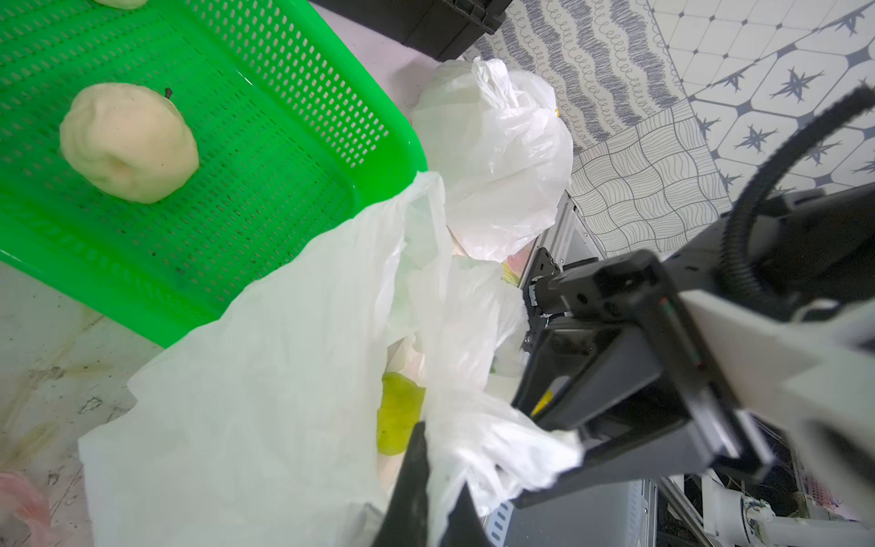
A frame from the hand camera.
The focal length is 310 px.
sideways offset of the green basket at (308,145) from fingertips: 0.14 m to the left
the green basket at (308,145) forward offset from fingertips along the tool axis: 0.30 m
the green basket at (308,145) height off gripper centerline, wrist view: 0.05 m up
